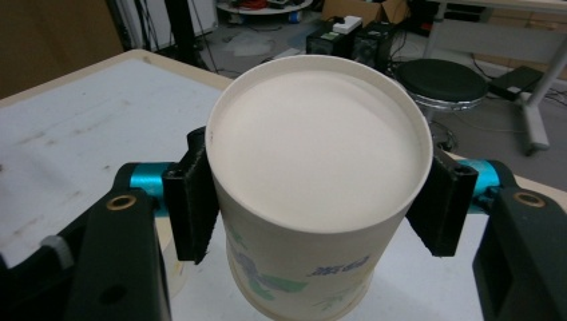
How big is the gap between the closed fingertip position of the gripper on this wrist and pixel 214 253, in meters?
0.228

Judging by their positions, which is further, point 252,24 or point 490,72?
point 252,24

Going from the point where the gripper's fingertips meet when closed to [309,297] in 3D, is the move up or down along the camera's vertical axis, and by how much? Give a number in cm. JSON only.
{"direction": "down", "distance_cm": 3.7}

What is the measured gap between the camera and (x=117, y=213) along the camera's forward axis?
0.217 feet

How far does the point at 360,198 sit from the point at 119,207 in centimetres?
6.0

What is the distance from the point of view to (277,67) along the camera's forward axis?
4.03 inches

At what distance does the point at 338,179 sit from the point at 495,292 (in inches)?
1.74

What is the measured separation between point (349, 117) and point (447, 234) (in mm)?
45

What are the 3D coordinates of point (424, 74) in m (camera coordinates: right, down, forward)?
(0.511, -0.310, 1.046)

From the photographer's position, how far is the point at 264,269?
87mm

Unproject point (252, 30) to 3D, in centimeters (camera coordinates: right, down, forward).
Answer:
(-28.3, -117.9, 263.1)

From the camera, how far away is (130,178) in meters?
0.084

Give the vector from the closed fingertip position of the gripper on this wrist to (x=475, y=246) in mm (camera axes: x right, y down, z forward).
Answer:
(196, 86, 195)

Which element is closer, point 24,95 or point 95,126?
point 95,126

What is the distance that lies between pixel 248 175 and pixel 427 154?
5.1cm

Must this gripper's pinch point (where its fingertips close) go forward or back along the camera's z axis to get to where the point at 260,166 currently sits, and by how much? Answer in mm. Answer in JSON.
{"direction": "back", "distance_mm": 30}

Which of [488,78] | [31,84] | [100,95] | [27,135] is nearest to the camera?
[27,135]

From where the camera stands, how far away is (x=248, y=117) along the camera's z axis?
3.68 inches

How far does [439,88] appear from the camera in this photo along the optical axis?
0.972 metres

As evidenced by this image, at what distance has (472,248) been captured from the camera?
306 mm

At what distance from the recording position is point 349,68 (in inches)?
4.06

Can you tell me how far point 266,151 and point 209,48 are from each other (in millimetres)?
2475

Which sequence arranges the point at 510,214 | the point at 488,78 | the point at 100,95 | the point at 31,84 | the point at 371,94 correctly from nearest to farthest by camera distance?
the point at 510,214, the point at 371,94, the point at 100,95, the point at 31,84, the point at 488,78

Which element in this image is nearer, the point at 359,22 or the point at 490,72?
the point at 359,22

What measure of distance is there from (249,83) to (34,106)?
2.020ft

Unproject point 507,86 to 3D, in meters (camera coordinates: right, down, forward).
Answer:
(1.356, -0.446, 1.744)

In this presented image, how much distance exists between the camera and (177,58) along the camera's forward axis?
1.485m
